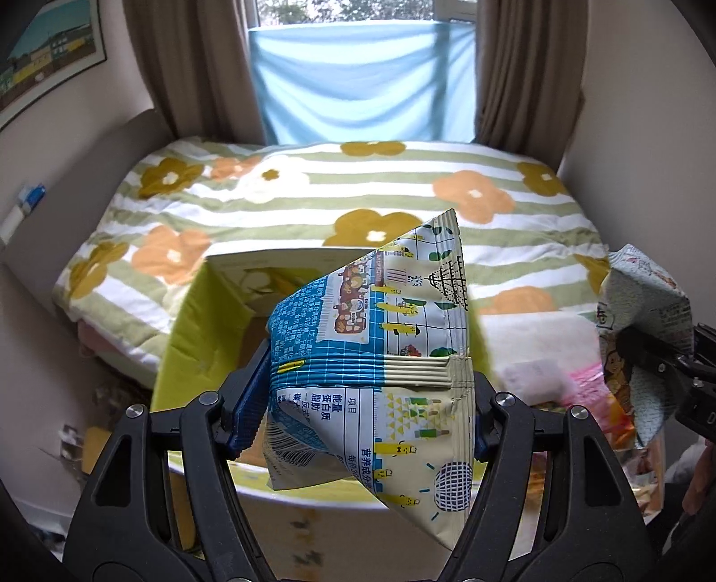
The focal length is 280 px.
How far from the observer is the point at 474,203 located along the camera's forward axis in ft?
2.800

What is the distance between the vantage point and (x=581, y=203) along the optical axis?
0.956 m

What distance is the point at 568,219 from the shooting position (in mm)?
771

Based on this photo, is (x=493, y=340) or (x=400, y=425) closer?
(x=400, y=425)

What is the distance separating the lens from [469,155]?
1021 mm

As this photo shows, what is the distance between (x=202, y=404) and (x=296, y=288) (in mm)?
284

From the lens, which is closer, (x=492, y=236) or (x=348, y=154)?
(x=492, y=236)

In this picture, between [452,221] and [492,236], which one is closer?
[452,221]

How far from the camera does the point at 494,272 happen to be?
26.69 inches

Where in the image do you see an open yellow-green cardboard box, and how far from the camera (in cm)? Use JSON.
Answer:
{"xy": [188, 331], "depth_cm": 26.6}

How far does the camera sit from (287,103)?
1.120 meters

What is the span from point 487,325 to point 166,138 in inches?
60.27

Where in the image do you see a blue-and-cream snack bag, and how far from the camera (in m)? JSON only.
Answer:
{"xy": [381, 358], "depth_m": 0.085}

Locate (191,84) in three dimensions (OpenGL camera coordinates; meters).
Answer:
(-0.802, 0.916, -0.907)

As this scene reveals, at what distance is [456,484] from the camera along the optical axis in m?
0.066

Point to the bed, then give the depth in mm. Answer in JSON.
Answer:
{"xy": [313, 210], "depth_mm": 850}

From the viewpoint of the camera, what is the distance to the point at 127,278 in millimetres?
565

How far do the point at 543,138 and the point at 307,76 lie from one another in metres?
1.198

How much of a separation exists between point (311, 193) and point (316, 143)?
0.384m

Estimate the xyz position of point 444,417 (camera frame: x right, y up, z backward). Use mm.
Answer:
(27, -45, -76)
